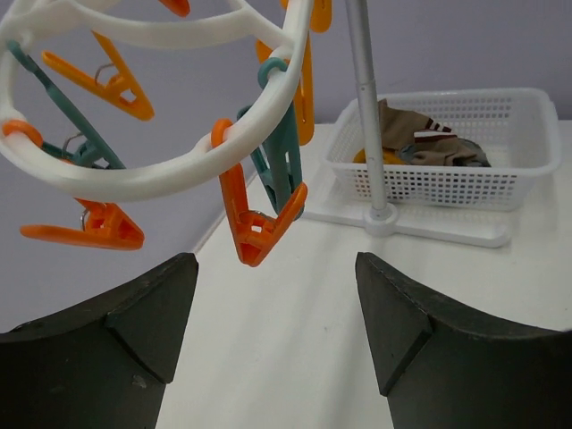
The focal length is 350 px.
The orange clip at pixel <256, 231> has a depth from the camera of 6.2 inches.
